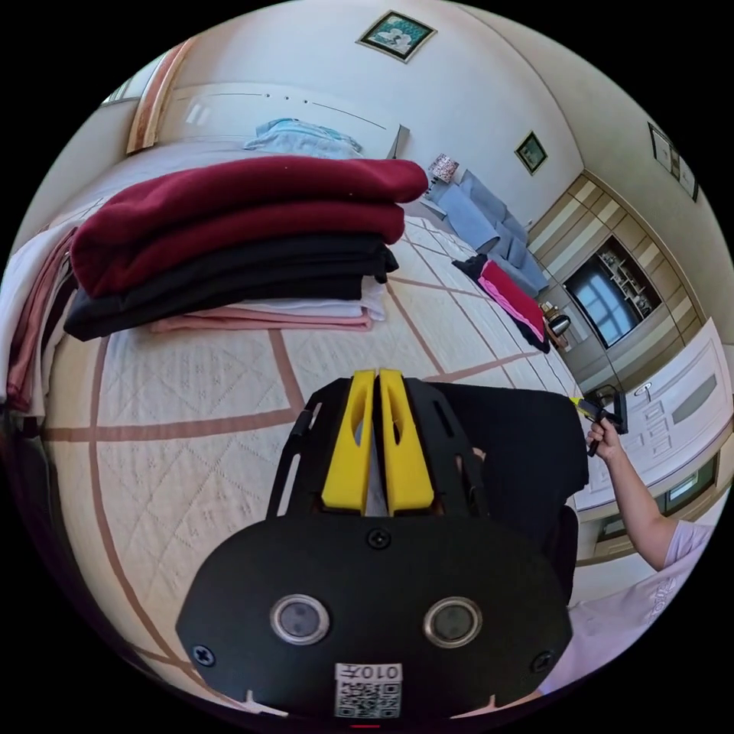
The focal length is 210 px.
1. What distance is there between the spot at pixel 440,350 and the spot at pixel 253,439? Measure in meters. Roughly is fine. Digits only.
0.27
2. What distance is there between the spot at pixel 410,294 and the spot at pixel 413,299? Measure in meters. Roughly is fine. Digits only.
0.01
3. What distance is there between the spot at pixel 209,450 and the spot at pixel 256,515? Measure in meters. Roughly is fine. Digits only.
0.06
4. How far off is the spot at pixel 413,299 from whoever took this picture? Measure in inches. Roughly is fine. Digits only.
14
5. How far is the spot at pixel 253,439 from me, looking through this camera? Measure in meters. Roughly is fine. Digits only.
0.15
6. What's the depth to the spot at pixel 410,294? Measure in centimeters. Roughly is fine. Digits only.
36
